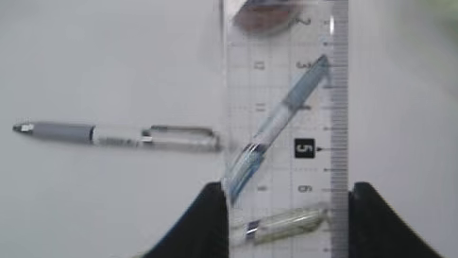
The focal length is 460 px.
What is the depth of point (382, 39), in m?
0.364
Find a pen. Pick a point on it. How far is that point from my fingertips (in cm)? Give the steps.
Where the fingertips would meet: at (285, 196), depth ≈ 12.1 cm
Pen: at (190, 138), depth ≈ 33.2 cm
Ahead = object depth - fingertip depth = 33.2 - 12.1 = 21.1 cm
Right of the fingertips ≈ -7.0 cm
Down from the fingertips ≈ 0.3 cm
Total distance = sqrt(ahead^2 + right^2 + down^2) = sqrt(21.1^2 + (-7.0)^2 + 0.3^2) = 22.2 cm
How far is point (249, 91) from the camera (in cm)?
11.6
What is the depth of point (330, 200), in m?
0.115
